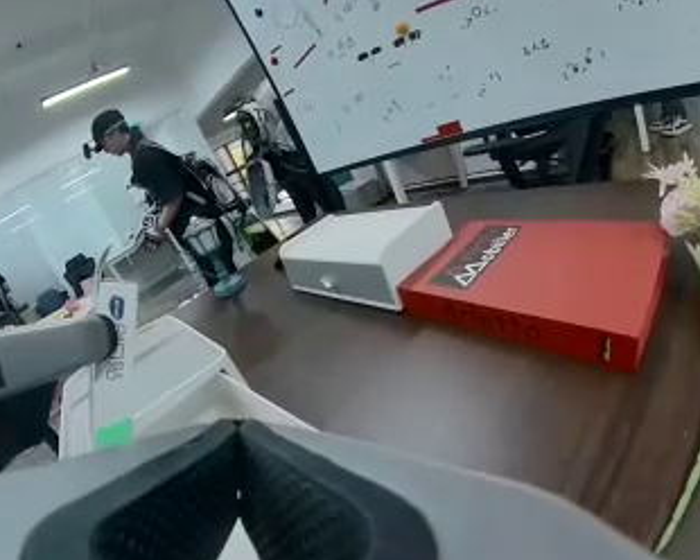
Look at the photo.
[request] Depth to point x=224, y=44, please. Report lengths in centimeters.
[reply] 350.1 cm from the camera.
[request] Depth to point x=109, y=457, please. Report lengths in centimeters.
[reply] 6.8 cm from the camera.
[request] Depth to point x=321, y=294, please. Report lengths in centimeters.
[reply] 56.1 cm from the camera.
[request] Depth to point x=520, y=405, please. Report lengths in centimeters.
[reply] 26.5 cm from the camera.
